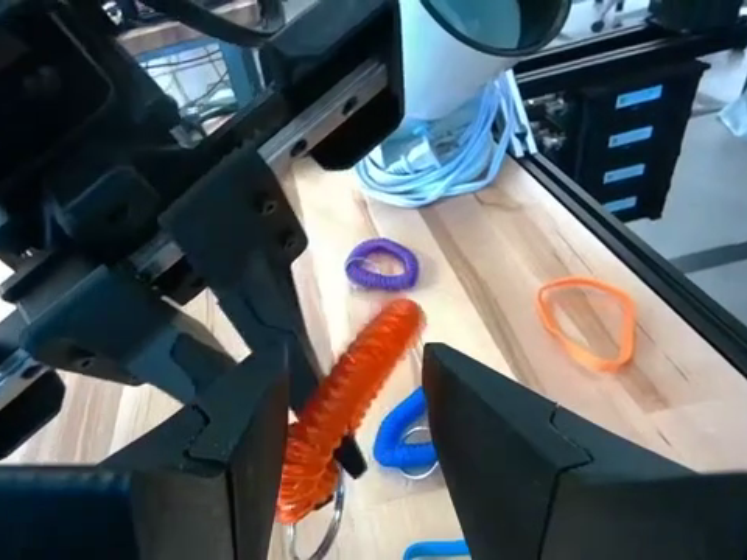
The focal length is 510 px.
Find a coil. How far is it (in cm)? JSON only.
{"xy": [354, 397], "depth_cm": 11.4}
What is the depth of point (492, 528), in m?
0.075
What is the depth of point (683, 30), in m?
0.499
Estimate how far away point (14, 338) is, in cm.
14.2
